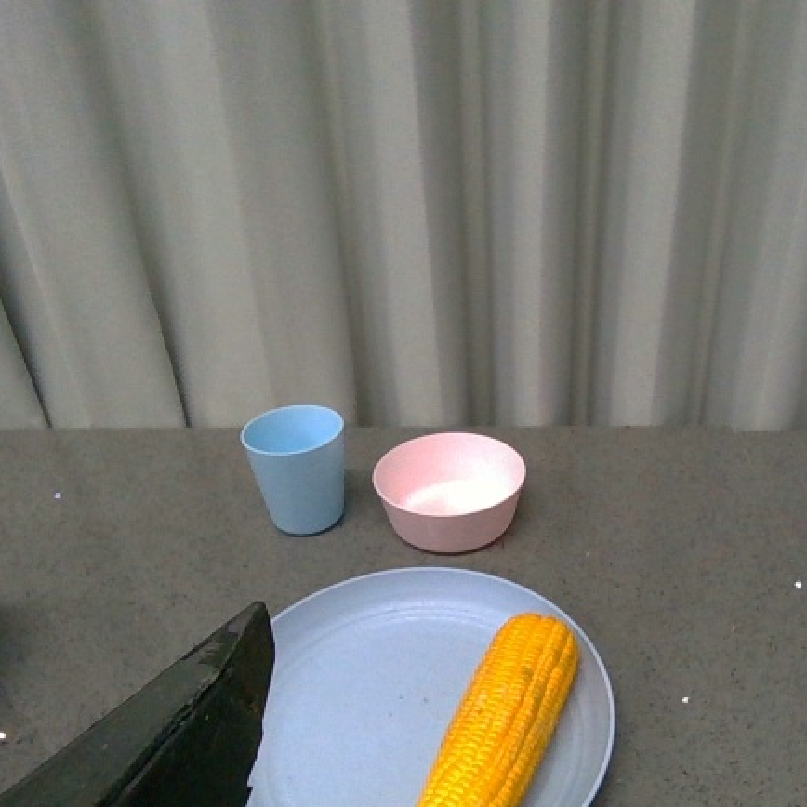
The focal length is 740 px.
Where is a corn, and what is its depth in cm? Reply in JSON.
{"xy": [506, 716], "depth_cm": 36.8}
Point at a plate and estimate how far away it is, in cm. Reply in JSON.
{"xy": [382, 649], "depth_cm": 46.7}
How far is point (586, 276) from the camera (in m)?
0.700
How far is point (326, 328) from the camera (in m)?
0.701
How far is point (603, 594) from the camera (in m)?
0.520
